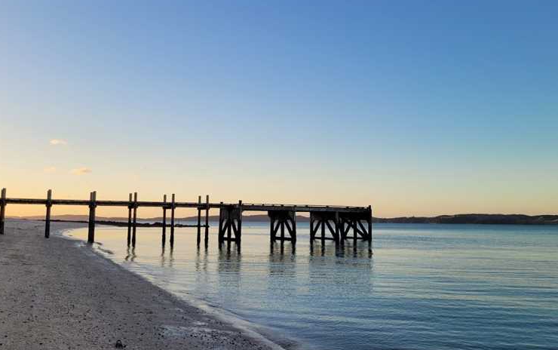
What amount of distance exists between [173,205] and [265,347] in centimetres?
3968

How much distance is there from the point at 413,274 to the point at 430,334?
16.2 m

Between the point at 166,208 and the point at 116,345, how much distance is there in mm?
40466

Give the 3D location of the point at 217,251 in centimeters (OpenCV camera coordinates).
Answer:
(-590, 738, 4306)

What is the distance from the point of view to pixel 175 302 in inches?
604

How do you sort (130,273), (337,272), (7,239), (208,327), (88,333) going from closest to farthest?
(88,333), (208,327), (130,273), (337,272), (7,239)

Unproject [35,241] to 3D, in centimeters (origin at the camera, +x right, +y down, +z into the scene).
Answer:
(-2133, 581, 3952)

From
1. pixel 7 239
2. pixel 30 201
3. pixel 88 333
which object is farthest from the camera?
pixel 30 201

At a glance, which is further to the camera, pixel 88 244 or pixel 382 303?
pixel 88 244

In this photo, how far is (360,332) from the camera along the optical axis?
41.5ft

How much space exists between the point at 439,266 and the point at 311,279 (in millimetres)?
14009

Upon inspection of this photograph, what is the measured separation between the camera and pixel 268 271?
1071 inches

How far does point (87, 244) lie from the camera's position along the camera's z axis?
45.3 meters

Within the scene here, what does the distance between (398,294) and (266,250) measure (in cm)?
2834

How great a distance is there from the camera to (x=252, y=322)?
13.4 meters

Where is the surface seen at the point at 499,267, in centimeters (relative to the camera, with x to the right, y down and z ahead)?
(1691, 709, 3403)

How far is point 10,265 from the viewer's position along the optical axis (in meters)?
19.8

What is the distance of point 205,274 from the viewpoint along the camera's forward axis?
24.9 m

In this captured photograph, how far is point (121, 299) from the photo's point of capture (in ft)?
48.7

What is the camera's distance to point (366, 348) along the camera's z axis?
433 inches

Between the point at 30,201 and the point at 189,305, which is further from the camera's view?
the point at 30,201

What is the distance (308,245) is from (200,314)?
45484 millimetres

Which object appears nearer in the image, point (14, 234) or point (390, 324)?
point (390, 324)
